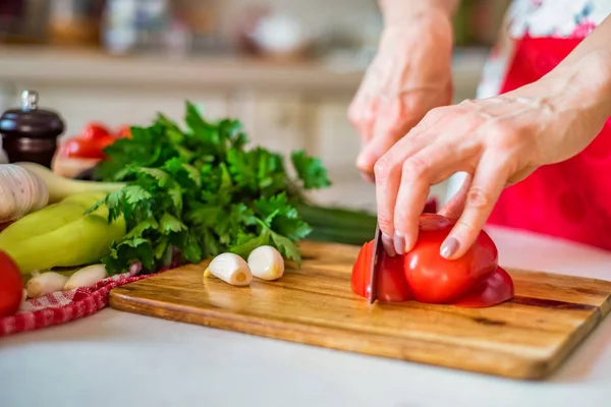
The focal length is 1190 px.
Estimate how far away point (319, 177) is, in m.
1.09
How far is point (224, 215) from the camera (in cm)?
100.0
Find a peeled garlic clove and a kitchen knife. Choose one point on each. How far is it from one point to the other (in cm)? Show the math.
Peeled garlic clove: at (230, 270), depth ≈ 90.6 cm
Kitchen knife: at (375, 266), depth ≈ 87.5 cm
Gap in the image plane ≈ 10.9 cm
Depth gap = 90.6 - 87.5 = 3.1 cm
Distance = √(gap in the image plane² + depth gap²) = √(10.9² + 3.1²) = 11.3 cm
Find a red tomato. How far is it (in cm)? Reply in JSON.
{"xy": [442, 270], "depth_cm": 86.1}
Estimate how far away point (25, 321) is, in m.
0.81
